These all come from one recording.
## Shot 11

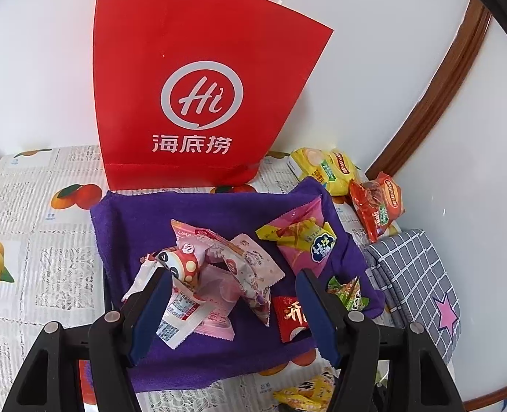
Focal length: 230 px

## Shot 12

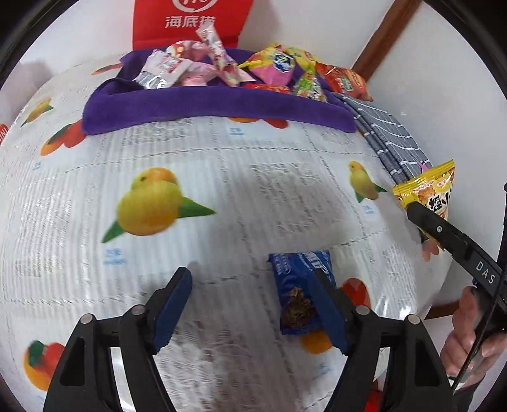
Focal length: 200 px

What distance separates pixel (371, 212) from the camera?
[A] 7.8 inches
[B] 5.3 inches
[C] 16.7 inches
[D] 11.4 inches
[A] 7.8 inches
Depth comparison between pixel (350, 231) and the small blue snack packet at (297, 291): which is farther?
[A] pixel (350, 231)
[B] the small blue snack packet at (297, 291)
[A] pixel (350, 231)
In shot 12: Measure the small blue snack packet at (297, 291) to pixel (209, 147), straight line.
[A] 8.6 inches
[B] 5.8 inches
[B] 5.8 inches
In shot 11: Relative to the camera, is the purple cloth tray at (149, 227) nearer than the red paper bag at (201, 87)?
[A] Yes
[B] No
[B] No
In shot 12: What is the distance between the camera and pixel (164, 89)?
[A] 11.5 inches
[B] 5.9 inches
[B] 5.9 inches
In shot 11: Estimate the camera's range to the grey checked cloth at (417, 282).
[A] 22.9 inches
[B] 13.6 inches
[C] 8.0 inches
[B] 13.6 inches
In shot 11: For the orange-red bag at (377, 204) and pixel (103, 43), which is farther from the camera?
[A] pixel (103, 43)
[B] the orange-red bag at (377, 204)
[B] the orange-red bag at (377, 204)
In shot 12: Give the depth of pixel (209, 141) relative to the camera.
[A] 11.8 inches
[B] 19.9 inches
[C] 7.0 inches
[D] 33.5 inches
[C] 7.0 inches
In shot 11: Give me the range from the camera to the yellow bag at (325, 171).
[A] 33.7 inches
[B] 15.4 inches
[B] 15.4 inches
